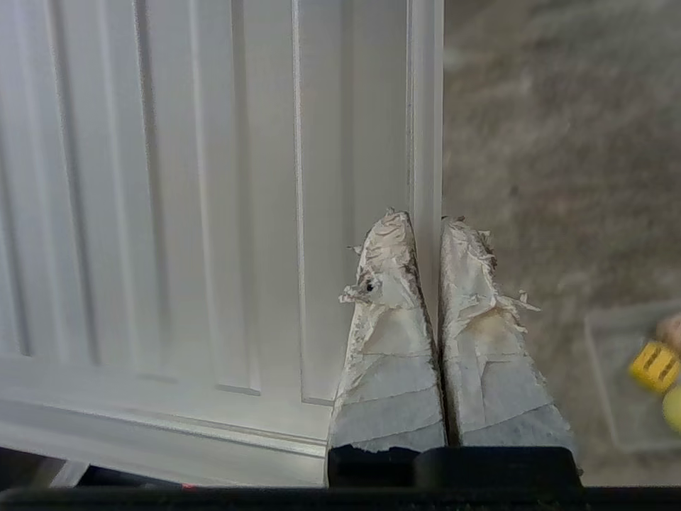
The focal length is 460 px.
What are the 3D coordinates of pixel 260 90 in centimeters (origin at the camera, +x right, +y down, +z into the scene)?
(-3.2, -6.7, 19.1)

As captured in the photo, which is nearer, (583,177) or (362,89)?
(362,89)

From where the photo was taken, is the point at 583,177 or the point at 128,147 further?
the point at 583,177

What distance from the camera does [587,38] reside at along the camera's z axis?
0.85 metres

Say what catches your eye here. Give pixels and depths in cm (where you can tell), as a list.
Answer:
- clear box (604, 368)
- yellow die (654, 367): 57.7 cm

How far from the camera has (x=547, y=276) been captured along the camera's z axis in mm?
720

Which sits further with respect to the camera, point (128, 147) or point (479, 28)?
point (479, 28)

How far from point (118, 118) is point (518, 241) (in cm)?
67.6

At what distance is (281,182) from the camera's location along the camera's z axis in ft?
0.65

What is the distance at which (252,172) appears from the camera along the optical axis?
0.20 m

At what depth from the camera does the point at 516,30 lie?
0.91 metres

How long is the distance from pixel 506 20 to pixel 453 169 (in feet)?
1.22

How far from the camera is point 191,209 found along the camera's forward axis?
210 millimetres

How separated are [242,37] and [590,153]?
2.487 ft

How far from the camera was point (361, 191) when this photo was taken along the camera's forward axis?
0.606 ft

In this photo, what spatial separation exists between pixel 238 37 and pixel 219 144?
0.143ft

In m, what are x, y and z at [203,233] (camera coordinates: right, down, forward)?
(-0.061, -0.010, 0.213)

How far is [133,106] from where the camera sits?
0.21m
